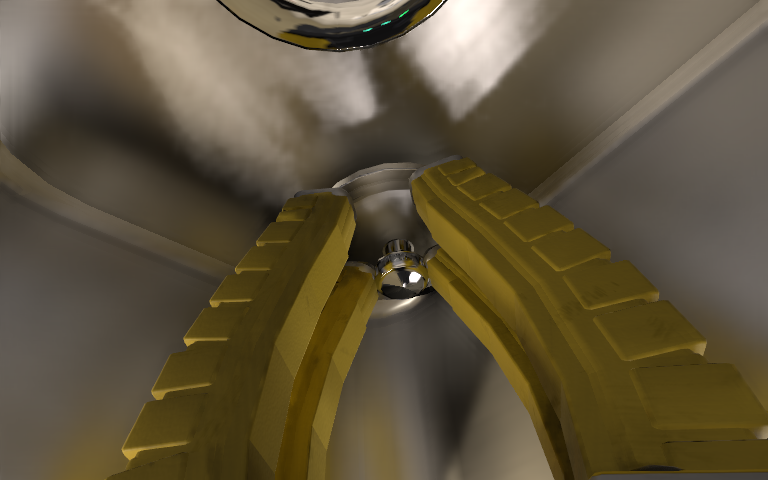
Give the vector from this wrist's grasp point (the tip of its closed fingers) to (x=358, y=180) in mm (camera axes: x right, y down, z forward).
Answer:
(-11, -19, -1)

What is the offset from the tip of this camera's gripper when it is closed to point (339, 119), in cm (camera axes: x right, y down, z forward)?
(-1.8, -4.1, 0.3)

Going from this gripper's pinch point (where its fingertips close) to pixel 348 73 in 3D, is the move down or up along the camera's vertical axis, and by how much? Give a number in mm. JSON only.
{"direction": "up", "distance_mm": 53}

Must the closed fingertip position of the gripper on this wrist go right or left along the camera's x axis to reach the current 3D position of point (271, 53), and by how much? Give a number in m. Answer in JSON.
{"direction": "left", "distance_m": 0.038}

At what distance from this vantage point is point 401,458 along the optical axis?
177mm

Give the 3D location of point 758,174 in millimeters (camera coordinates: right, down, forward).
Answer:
(105, -18, 121)

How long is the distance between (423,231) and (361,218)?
0.024 metres

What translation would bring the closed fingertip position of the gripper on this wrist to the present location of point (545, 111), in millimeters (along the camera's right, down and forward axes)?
(54, -44, 6)

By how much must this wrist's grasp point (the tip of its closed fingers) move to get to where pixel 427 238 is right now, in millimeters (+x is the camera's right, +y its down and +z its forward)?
(13, 0, 14)

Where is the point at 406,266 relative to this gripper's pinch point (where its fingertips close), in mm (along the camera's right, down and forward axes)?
(5, 10, -2)

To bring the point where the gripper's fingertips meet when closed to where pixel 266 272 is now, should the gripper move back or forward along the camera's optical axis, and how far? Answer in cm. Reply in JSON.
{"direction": "back", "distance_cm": 4.0}

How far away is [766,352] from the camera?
10.6 cm

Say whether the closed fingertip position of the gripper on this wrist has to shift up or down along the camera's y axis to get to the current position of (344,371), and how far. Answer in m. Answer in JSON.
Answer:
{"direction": "down", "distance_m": 0.040}

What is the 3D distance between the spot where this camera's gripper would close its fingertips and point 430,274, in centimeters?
1.8

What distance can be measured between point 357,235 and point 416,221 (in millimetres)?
22

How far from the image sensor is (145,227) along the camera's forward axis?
177mm

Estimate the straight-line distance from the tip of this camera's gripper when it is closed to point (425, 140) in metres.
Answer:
0.039

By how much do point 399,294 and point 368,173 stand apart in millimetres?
44

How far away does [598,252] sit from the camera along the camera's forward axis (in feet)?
0.280

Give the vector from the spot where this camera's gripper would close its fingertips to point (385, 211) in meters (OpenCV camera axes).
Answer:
(-0.002, -0.009, 0.005)
